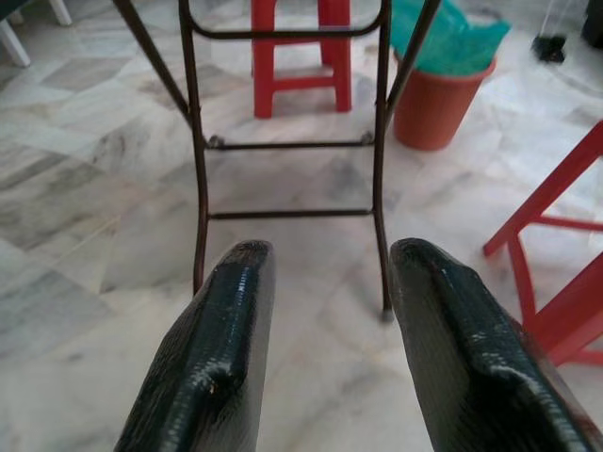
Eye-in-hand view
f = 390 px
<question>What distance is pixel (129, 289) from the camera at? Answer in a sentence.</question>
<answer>The z-distance from the camera to pixel (129, 289) is 34.6 in.</answer>
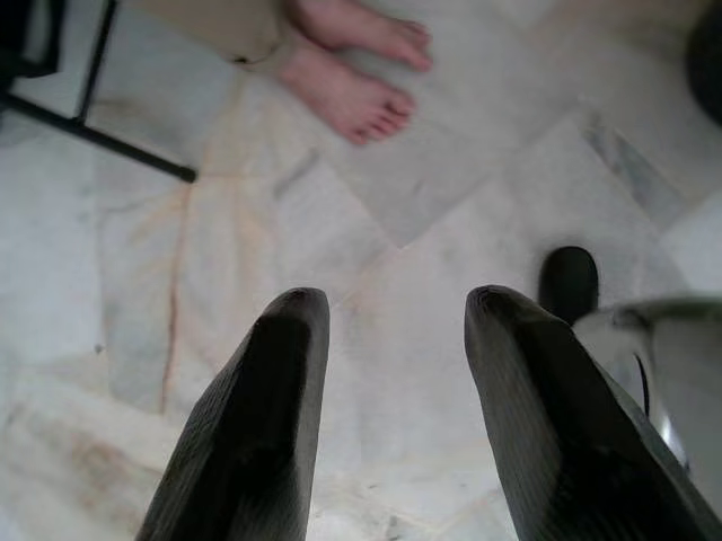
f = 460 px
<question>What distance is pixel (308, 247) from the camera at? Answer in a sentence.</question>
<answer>The z-distance from the camera to pixel (308, 247) is 26.8 in.</answer>
